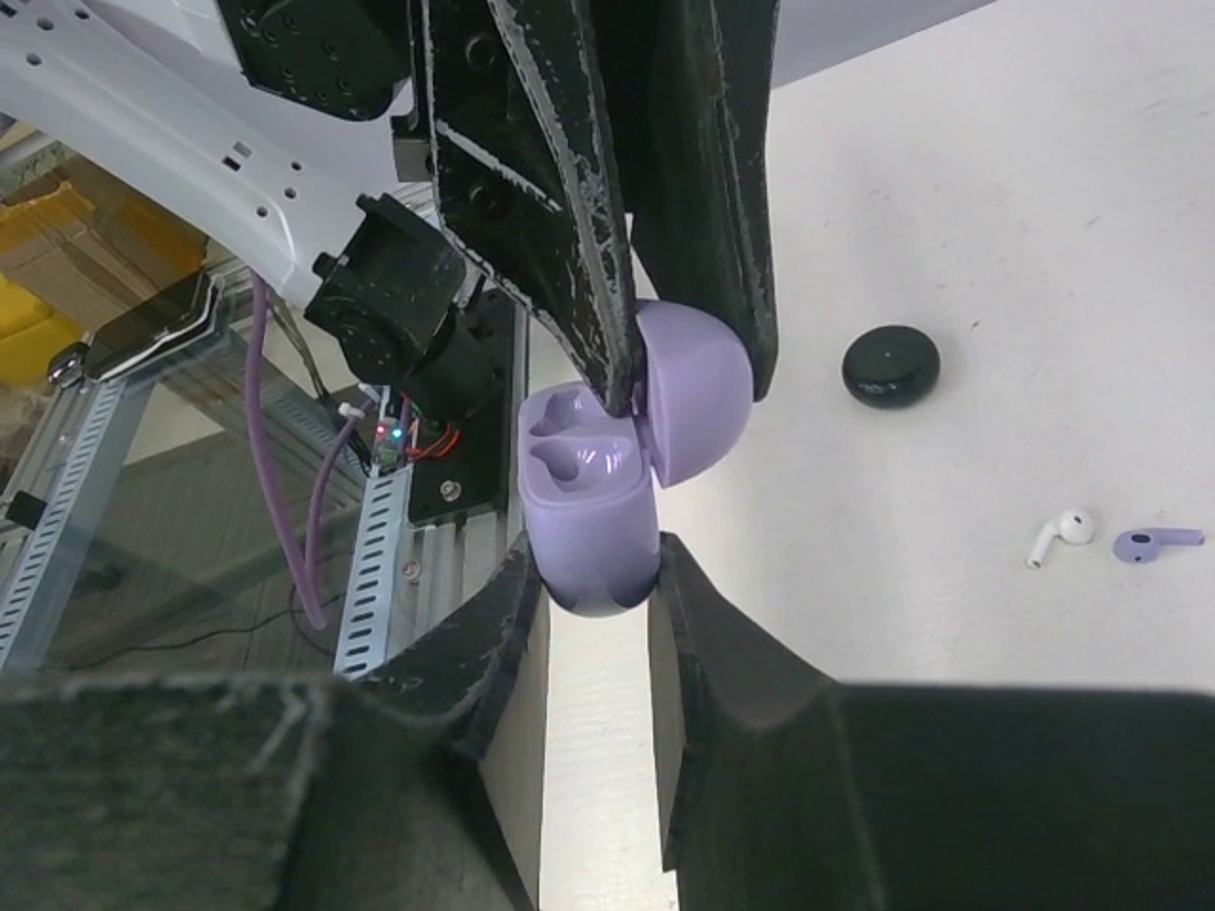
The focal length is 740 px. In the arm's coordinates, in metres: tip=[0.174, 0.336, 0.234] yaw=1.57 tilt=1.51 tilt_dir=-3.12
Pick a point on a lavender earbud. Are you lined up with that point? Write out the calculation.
Lavender earbud: at (1136, 545)
Going straight down, the gripper lands at: (603, 548)
Offset right in the image ≈ 0.150 m
Offset up in the image ≈ 0.073 m
Image right, in the arm's axes = (cos(yaw), sin(yaw)) = (cos(1.57), sin(1.57)) = (0.001, 1.000)
Image up, in the arm's axes = (-sin(yaw), cos(yaw)) = (-1.000, 0.001)
Move = offset right × image right + offset up × image up = 0.150 × (0.001, 1.000) + 0.073 × (-1.000, 0.001) = (-0.073, 0.150) m
New position = tip + move = (0.174, 0.336) + (-0.073, 0.150) = (0.101, 0.486) m
Length of the move = √((-0.073)² + 0.150²) = 0.167 m
Lined up (within 0.02 m)? 0.167 ≥ 0.02, so no
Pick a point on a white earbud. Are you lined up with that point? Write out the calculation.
White earbud: at (1073, 526)
Going straight down, the gripper lands at: (603, 548)
Offset right in the image ≈ 0.132 m
Offset up in the image ≈ 0.088 m
Image right, in the arm's axes = (cos(yaw), sin(yaw)) = (cos(1.57), sin(1.57)) = (0.001, 1.000)
Image up, in the arm's axes = (-sin(yaw), cos(yaw)) = (-1.000, 0.001)
Move = offset right × image right + offset up × image up = 0.132 × (0.001, 1.000) + 0.088 × (-1.000, 0.001) = (-0.088, 0.132) m
New position = tip + move = (0.174, 0.336) + (-0.088, 0.132) = (0.086, 0.468) m
Length of the move = √((-0.088)² + 0.132²) = 0.159 m
Lined up (within 0.02 m)? 0.159 ≥ 0.02, so no
